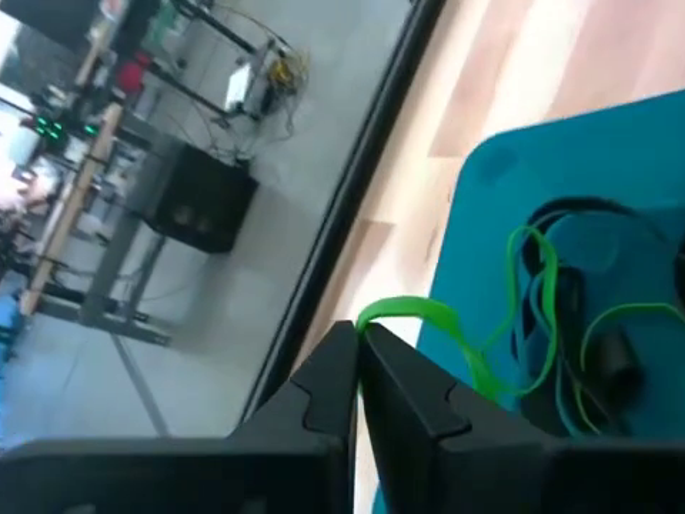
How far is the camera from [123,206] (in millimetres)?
2683

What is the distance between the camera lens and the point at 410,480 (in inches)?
2.72

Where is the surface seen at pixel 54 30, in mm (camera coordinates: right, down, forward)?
(-1767, -1390, 2730)

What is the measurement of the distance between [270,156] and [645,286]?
2.694m

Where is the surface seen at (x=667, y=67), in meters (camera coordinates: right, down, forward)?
(0.160, -0.094, 0.237)

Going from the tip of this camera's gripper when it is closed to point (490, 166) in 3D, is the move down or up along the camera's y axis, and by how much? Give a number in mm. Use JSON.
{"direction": "up", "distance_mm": 62}

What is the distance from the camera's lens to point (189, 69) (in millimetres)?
3934

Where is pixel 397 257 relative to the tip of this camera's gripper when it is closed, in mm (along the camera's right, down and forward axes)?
(34, -20, 221)

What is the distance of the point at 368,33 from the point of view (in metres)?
2.406

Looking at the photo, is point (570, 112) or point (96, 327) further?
point (96, 327)

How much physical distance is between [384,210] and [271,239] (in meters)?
2.045

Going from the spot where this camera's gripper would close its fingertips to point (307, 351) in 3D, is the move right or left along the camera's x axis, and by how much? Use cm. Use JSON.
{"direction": "left", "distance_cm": 3.2}

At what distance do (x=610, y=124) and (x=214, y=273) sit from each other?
2723 mm

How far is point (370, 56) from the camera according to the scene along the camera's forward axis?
230.8cm

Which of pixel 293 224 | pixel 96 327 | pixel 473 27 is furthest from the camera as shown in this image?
pixel 96 327

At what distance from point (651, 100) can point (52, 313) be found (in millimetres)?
3089

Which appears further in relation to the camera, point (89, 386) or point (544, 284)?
point (89, 386)

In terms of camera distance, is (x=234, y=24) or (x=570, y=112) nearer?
(x=570, y=112)

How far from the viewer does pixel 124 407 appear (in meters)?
3.044

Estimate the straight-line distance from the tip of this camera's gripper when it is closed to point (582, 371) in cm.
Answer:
12.7

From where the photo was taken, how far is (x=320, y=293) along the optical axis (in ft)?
1.237

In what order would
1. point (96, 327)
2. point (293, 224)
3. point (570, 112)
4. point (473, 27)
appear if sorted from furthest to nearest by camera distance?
point (96, 327)
point (293, 224)
point (473, 27)
point (570, 112)

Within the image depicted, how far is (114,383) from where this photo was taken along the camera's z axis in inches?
132.12

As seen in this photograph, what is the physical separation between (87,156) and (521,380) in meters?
2.821

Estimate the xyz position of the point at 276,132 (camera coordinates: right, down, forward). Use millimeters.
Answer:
(-414, -770, 2845)

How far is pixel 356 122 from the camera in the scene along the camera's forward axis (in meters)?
2.177

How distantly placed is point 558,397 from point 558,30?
9.05 inches
